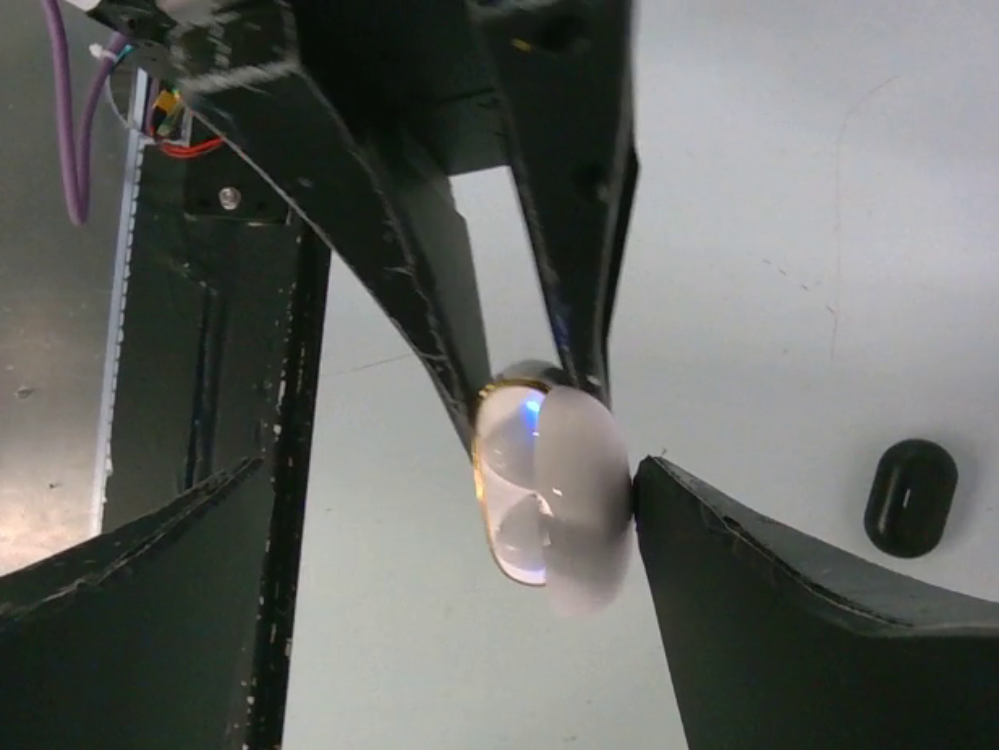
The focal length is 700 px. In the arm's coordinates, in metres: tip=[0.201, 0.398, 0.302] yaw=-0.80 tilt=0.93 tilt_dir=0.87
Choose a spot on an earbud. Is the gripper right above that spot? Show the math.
Earbud: pixel (551, 462)
Spot straight below the gripper: (511, 438)
Gap right in the image ≈ 0.021 m
Gap up in the image ≈ 0.003 m
Image right, in the arm's axes = (cos(yaw), sin(yaw)) = (cos(-0.80), sin(-0.80)) = (0.697, -0.717)
Image up, in the arm's axes = (-sin(yaw), cos(yaw)) = (0.717, 0.697)
Move = gap right × image right + gap up × image up = 0.021 × (0.697, -0.717) + 0.003 × (0.717, 0.697) = (0.017, -0.013) m
New position = tip + move = (0.201, 0.398) + (0.017, -0.013) = (0.218, 0.385) m
Distance to move = √(0.017² + (-0.013)²) = 0.021 m
Lined up (within 0.02 m)? 0.021 ≥ 0.02, so no
